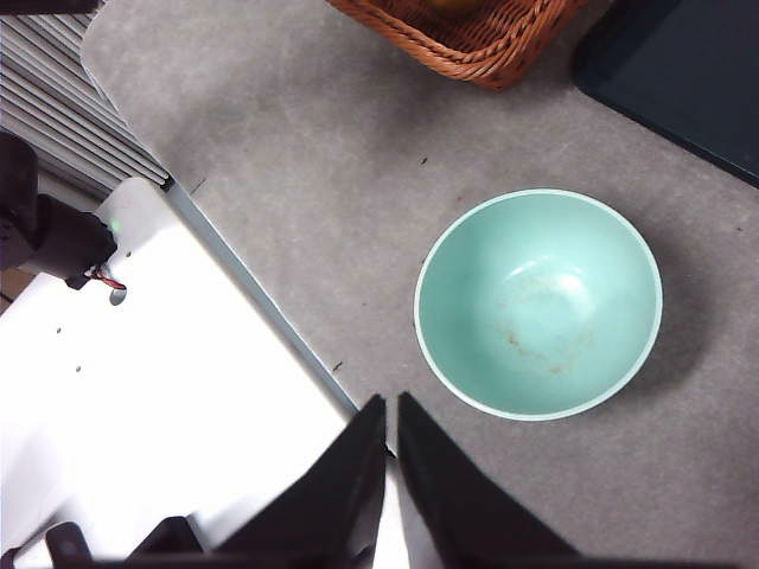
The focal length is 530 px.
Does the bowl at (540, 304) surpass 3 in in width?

Yes

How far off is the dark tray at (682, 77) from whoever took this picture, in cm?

32.4 cm

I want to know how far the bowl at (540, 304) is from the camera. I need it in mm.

317 mm

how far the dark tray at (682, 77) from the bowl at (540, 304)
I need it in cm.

16.3 cm

